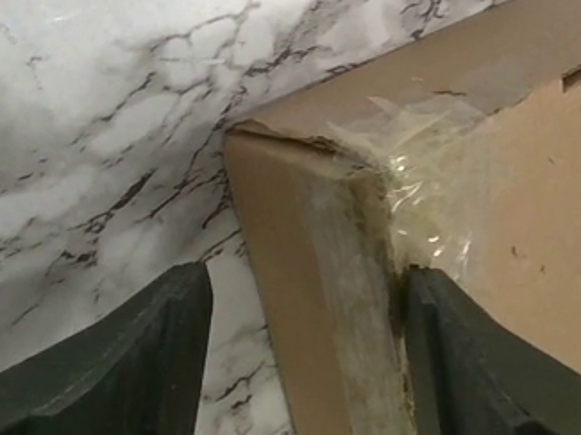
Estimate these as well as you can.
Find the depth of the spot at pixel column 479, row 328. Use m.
The camera sees the spot at pixel column 479, row 328 at a depth of 0.103m.

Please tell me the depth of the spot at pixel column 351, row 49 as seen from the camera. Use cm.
The camera sees the spot at pixel column 351, row 49 at a depth of 20.4cm.

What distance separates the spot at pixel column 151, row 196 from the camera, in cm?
The spot at pixel column 151, row 196 appears at a camera distance of 17.4cm.

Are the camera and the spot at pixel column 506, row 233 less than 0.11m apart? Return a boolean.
False

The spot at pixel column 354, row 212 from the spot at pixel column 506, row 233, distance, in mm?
The direct distance between the spot at pixel column 354, row 212 and the spot at pixel column 506, row 233 works out to 44mm.

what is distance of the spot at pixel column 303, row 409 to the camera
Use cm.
The spot at pixel column 303, row 409 sits 20.9cm from the camera.

